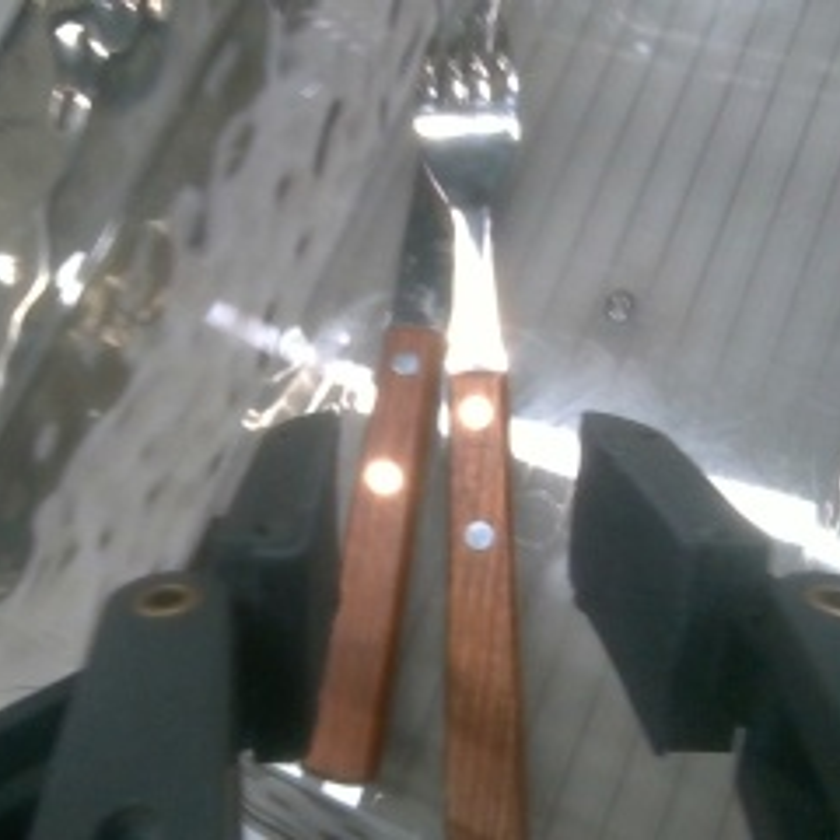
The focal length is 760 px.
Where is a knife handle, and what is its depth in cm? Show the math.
Location: (355, 694)
Edges: (340, 777), (417, 328)
Size in the image = sqrt((417 - 340)^2 + (777 - 328)^2) = 456 px
Actual size: about 9.6 cm
Depth = focal length * actual size / size in the image = 760 * 9.6 / 456 = 16.0 cm
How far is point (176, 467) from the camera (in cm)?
17.5
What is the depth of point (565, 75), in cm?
20.5
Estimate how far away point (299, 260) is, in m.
0.189
